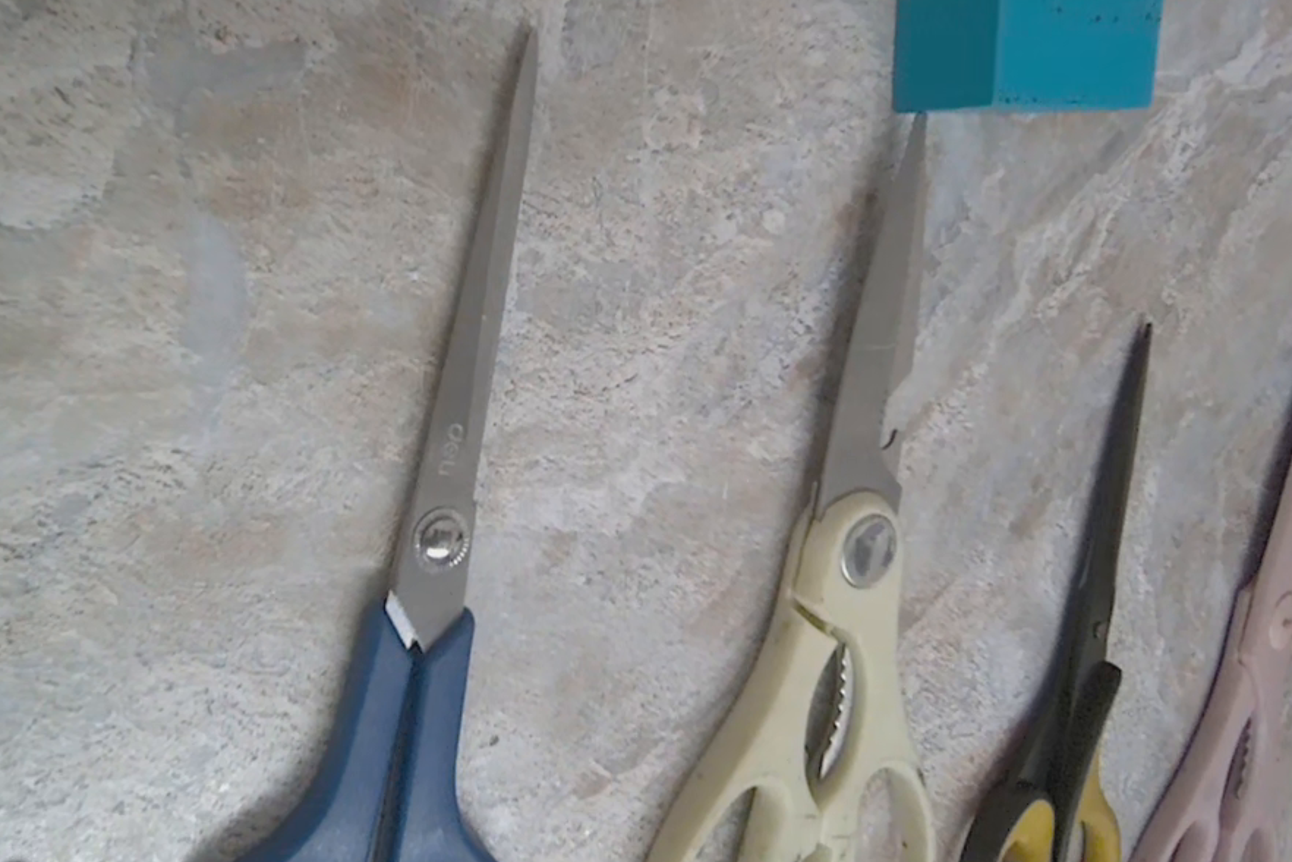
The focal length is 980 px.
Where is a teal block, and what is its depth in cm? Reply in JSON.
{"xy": [1010, 34], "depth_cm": 18.5}
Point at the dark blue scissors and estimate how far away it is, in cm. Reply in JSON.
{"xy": [375, 840], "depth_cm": 17.5}
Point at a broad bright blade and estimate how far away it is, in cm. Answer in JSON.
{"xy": [882, 333], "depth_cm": 20.5}
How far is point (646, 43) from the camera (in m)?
0.179
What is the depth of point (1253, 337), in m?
0.282
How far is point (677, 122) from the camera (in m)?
0.185
